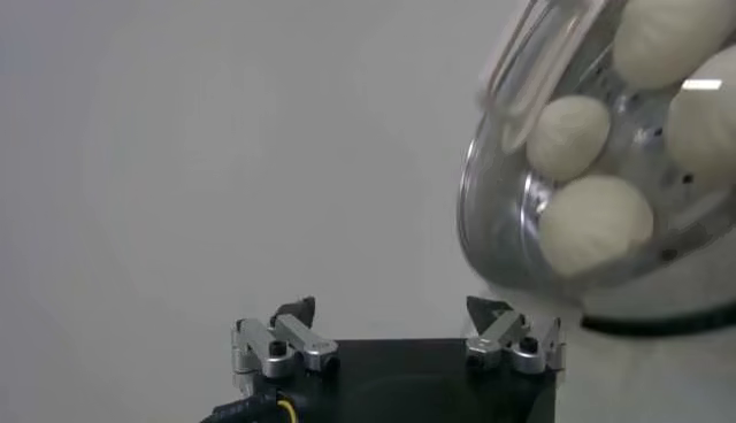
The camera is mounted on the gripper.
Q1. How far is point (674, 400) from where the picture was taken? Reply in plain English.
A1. In this image, the depth of point (674, 400) is roughly 32.8 centimeters.

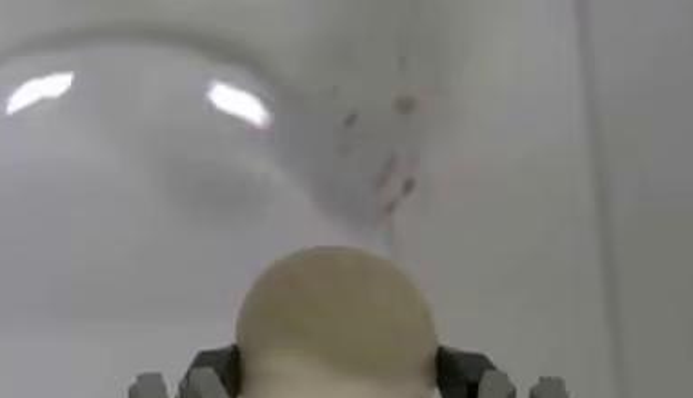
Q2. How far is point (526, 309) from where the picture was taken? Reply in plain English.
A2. In this image, the depth of point (526, 309) is roughly 42.6 centimeters.

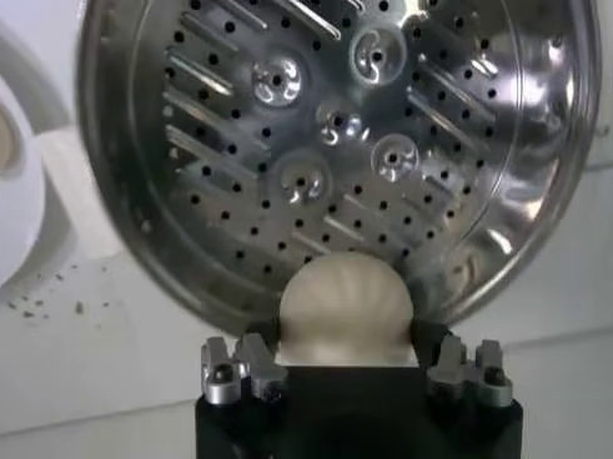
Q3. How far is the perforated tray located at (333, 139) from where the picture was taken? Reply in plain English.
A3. In this image, the depth of the perforated tray located at (333, 139) is roughly 30.1 centimeters.

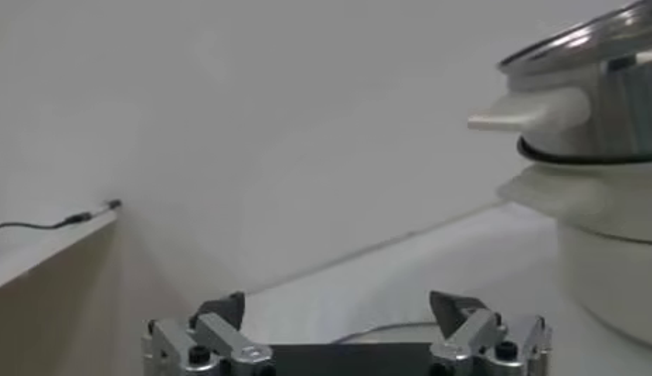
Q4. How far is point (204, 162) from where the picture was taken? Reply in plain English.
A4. In this image, the depth of point (204, 162) is roughly 70.5 centimeters.

